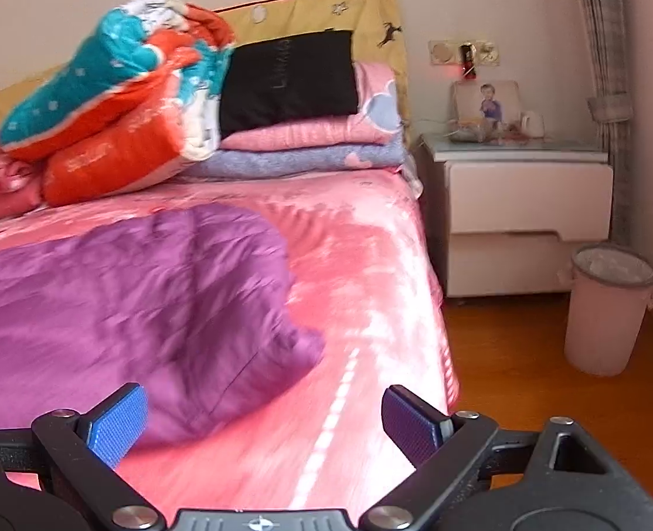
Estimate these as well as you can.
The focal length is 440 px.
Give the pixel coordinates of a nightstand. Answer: <523, 206>
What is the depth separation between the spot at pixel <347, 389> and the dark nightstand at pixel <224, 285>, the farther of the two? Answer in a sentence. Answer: I can't find the dark nightstand in this picture.
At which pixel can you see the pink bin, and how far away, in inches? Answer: <606, 313>, 31.8 in
